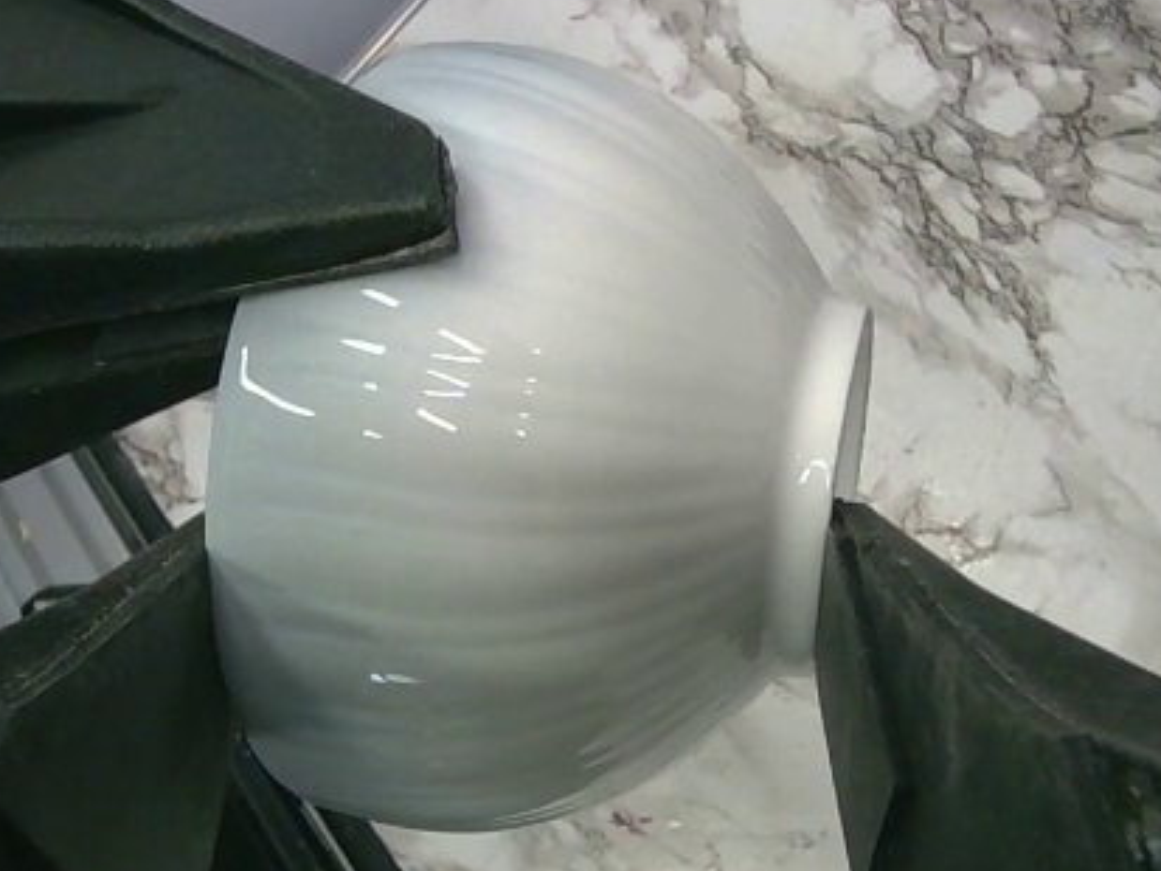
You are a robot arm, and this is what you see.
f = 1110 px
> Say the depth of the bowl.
11.8 centimetres, roughly.
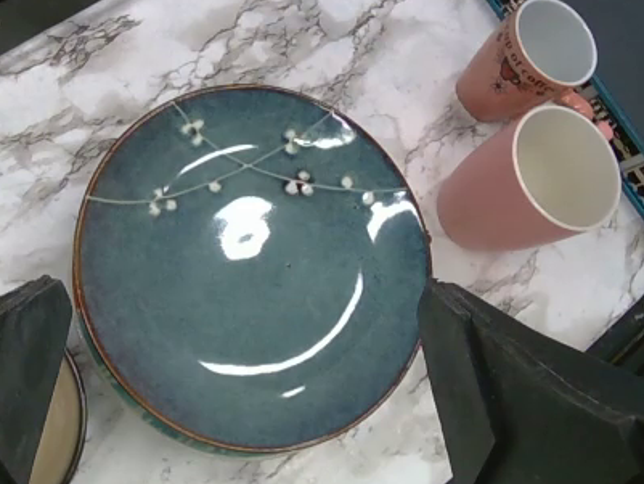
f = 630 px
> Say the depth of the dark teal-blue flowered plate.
37.5 centimetres, roughly.
